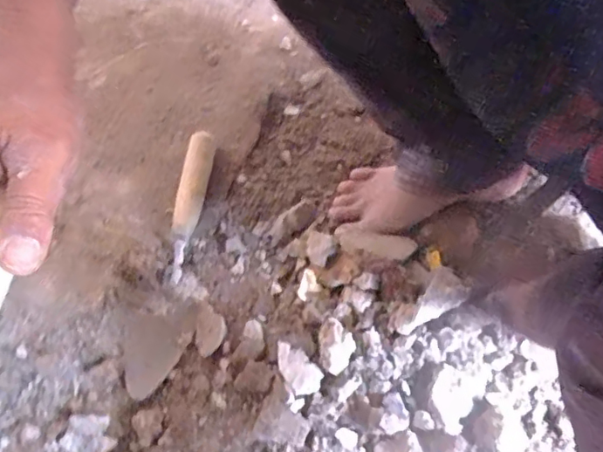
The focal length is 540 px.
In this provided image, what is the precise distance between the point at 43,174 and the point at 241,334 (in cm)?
37.0

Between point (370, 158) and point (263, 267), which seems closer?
point (263, 267)

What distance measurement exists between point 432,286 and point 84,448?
379 millimetres

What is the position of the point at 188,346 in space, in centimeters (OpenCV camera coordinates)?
(-12.0, 12.9, 56.4)

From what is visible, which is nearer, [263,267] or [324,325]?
[324,325]

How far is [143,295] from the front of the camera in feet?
1.92

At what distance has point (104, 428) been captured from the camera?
50.6 centimetres

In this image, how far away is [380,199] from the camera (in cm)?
63.8

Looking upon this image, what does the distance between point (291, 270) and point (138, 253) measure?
17.3 cm

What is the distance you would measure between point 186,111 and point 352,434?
0.43m

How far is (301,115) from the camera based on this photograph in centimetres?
71.6

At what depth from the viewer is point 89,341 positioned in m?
0.55

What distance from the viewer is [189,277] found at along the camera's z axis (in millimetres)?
614

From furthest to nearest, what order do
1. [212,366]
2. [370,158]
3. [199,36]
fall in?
[199,36] → [370,158] → [212,366]

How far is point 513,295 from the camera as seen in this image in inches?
22.61

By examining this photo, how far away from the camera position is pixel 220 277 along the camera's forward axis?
61.6cm

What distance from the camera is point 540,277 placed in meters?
0.57

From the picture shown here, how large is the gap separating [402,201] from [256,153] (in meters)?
0.19

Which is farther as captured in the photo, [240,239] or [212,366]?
[240,239]

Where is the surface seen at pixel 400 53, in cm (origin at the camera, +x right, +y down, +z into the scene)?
(8.1, -14.1, 44.2)

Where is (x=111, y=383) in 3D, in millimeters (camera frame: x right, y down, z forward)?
(-192, 159, 530)

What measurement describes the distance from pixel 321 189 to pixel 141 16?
15.39 inches

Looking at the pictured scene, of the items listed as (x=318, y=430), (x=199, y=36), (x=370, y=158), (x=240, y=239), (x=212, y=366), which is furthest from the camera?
(x=199, y=36)
